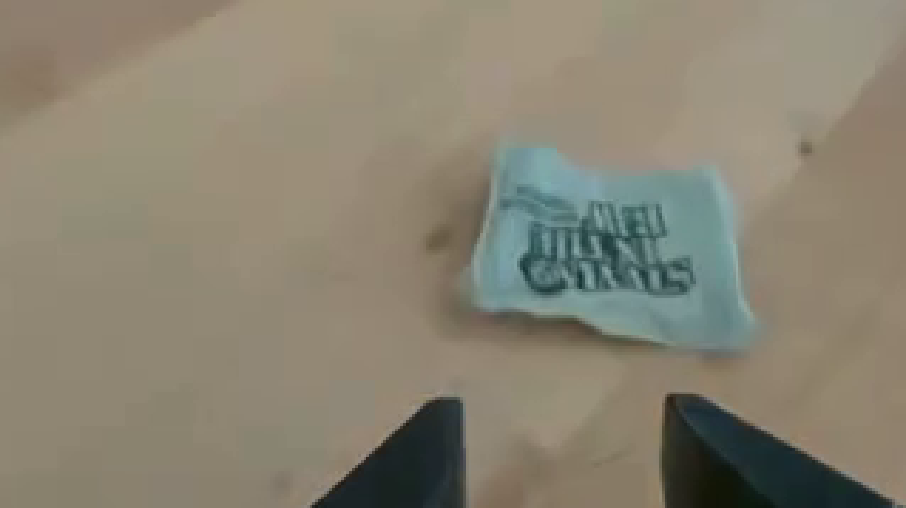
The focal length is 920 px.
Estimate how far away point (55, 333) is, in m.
0.127
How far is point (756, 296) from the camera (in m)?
0.164
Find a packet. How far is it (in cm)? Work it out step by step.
Position in the image: (614, 245)
Endpoints: (480, 231), (739, 264)
Apparent size = √((739 − 480)² + (264 − 231)²) = 261 px
Physical size ≈ 4.8 cm
Distance from the camera = focal length × physical size / apparent size = 920 × 4.8 / 261 = 16.9 cm
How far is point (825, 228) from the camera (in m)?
0.175
